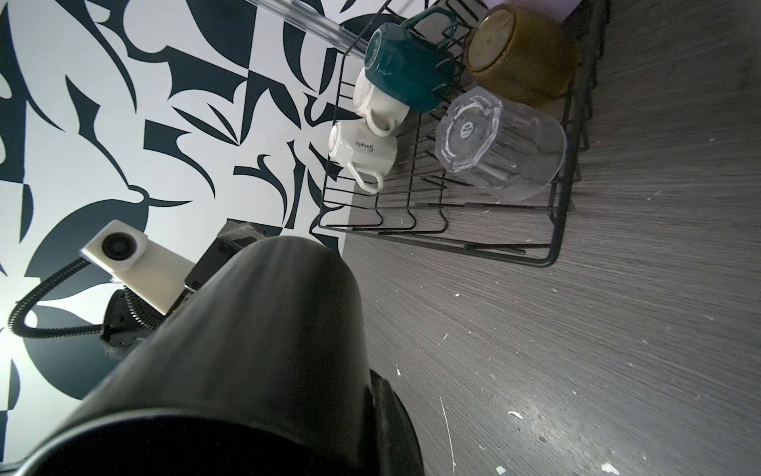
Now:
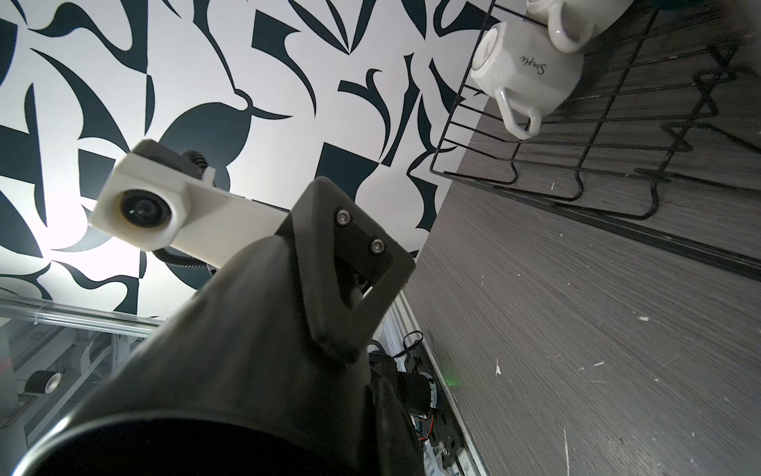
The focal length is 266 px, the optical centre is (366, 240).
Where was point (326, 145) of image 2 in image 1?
[229, 221]
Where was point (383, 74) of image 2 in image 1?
[271, 157]
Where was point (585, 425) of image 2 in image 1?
[448, 385]
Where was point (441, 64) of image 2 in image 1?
[318, 145]
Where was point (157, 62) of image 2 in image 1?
[34, 173]
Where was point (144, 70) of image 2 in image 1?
[20, 181]
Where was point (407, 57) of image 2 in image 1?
[289, 143]
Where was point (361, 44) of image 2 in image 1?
[248, 137]
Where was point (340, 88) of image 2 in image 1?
[235, 172]
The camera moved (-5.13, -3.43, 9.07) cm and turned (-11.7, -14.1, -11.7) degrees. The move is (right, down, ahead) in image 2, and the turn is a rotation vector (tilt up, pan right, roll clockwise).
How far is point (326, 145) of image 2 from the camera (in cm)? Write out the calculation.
Same point in image 1: (229, 221)
Lens distortion: small
Without the rotation = (229, 221) rotated by (11.7, 14.1, 11.7) degrees = (311, 149)
Parallax in x = 311 - 326 = -15 px
Pixels from centre = 311 - 366 = -55 px
Depth = (focal length × move right - pixels from centre × move ahead) / parallax = (266 × (-5.13) - (-55) × 9.07) / (-15) = (-1364.58 - (-498.85)) / (-15) = -865.73 / (-15) = 57.7 cm
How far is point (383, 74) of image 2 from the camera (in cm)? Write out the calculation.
Same point in image 1: (271, 157)
Lens distortion: small, but non-square pixels can throw off triangulation
Depth by eye ≈ 52.9 cm
